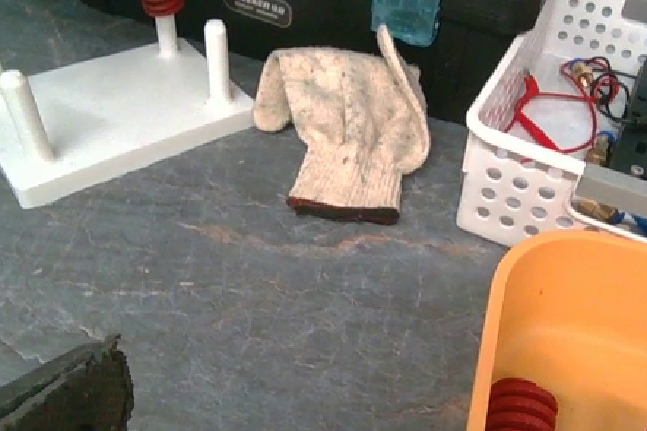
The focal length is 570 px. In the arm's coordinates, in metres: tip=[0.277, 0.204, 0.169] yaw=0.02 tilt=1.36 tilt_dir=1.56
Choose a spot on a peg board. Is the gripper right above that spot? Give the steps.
Peg board: pixel (102, 107)
Going straight down, the gripper lands: below the picture
Gap right in the picture ≈ -0.173 m
Gap up in the picture ≈ 0.262 m
Picture right, in the arm's axes = (cos(yaw), sin(yaw)) = (cos(0.02), sin(0.02)) = (1.000, 0.020)
Picture up, in the arm's axes = (-sin(yaw), cos(yaw)) = (-0.020, 1.000)
Move = gap right × picture right + gap up × picture up = -0.173 × (1.000, 0.020) + 0.262 × (-0.020, 1.000) = (-0.178, 0.259) m
Target = tip + move = (0.277, 0.204) + (-0.178, 0.259) = (0.099, 0.463) m
Distance to move = √((-0.178)² + 0.259²) = 0.314 m
Lined up (within 0.02 m)? 0.314 ≥ 0.02, so no
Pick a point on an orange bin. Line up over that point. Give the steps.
Orange bin: pixel (555, 273)
Going straight down, the gripper lands: below the picture
Gap right in the picture ≈ 0.096 m
Gap up in the picture ≈ 0.125 m
Picture right, in the arm's axes = (cos(yaw), sin(yaw)) = (cos(0.02), sin(0.02)) = (1.000, 0.020)
Picture up, in the arm's axes = (-sin(yaw), cos(yaw)) = (-0.020, 1.000)
Move = gap right × picture right + gap up × picture up = 0.096 × (1.000, 0.020) + 0.125 × (-0.020, 1.000) = (0.093, 0.127) m
Target = tip + move = (0.277, 0.204) + (0.093, 0.127) = (0.370, 0.331) m
Distance to move = √(0.093² + 0.127²) = 0.157 m
Lined up before moving (within 0.02 m)? 0.157 ≥ 0.02, so no
